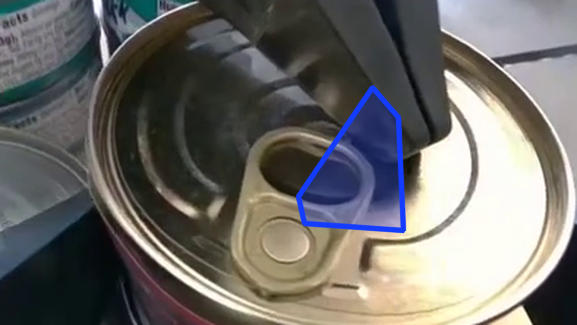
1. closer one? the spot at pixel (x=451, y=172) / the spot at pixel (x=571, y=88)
The spot at pixel (x=451, y=172)
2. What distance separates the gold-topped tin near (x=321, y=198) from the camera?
Approx. 3.3 inches
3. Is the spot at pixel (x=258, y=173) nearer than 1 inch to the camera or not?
No
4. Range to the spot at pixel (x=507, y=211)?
Approx. 3.3 inches
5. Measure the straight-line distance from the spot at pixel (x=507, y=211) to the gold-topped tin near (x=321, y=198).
Approx. 1.3 inches
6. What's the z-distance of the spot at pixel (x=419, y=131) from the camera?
Approx. 3.5 inches
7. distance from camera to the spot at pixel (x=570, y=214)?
Approx. 3.1 inches
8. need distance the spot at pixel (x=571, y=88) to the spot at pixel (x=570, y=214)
Approx. 87.5 inches
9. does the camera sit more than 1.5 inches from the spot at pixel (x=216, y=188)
Yes
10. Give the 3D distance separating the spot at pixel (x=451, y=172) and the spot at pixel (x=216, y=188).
Approx. 1.7 inches
